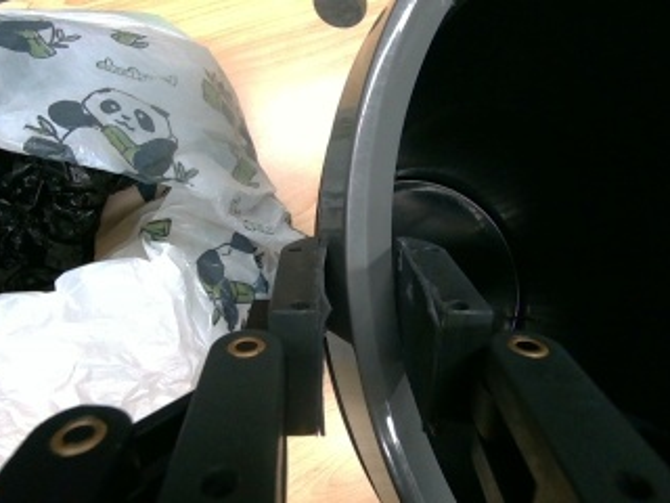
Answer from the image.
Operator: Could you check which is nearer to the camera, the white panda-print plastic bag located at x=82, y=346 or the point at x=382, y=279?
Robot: point at x=382, y=279
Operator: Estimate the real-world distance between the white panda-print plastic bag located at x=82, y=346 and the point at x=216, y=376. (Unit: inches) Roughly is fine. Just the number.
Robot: 6
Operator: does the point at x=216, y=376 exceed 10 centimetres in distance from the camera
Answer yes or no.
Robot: No
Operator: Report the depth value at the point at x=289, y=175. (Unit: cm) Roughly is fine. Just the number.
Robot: 39
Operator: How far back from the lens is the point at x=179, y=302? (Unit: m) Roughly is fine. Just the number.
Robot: 0.22
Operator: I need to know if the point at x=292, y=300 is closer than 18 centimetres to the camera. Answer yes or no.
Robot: Yes
